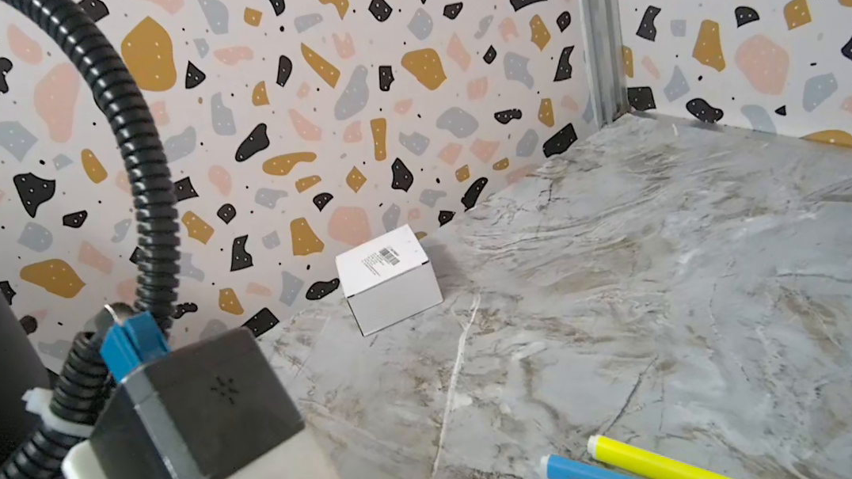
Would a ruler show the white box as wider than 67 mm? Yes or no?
yes

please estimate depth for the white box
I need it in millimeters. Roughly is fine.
Approximately 532 mm.

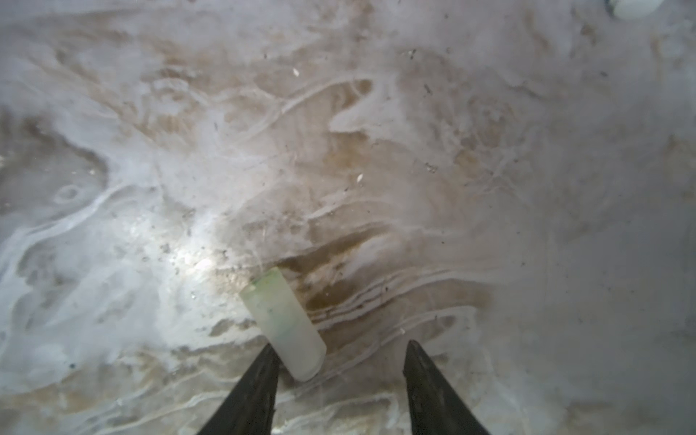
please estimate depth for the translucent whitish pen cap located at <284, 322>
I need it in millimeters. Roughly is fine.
Approximately 93 mm.

